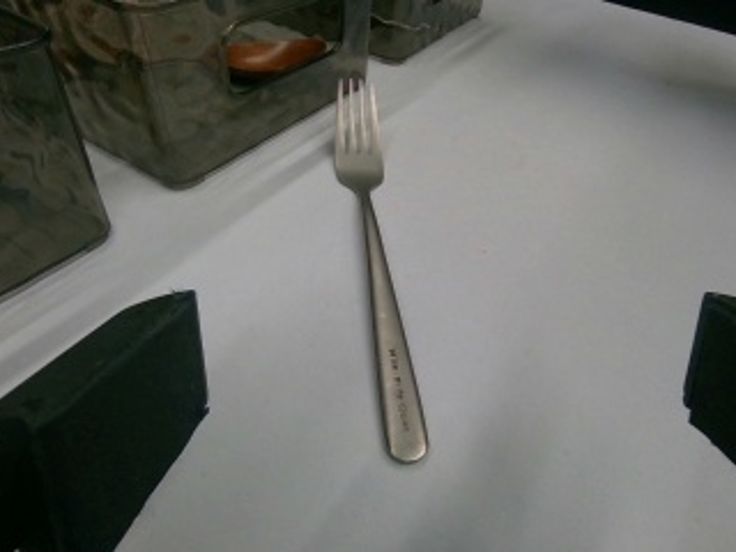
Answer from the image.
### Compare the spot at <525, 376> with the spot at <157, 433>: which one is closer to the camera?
The spot at <157, 433>

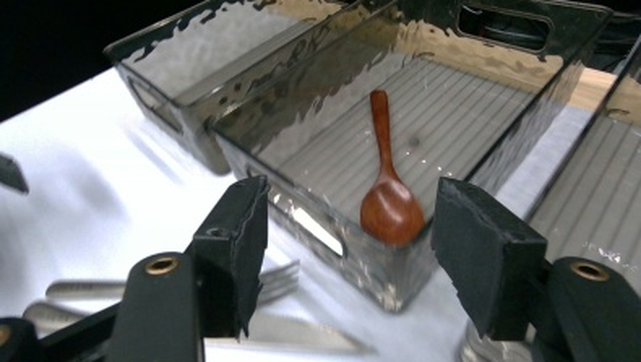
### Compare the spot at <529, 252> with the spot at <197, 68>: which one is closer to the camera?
The spot at <529, 252>

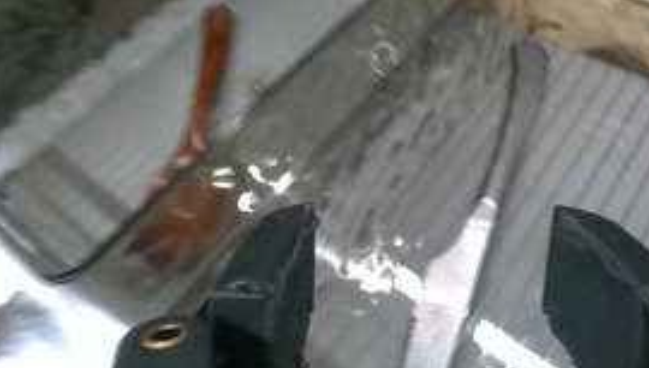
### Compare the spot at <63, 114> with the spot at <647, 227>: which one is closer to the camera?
The spot at <647, 227>

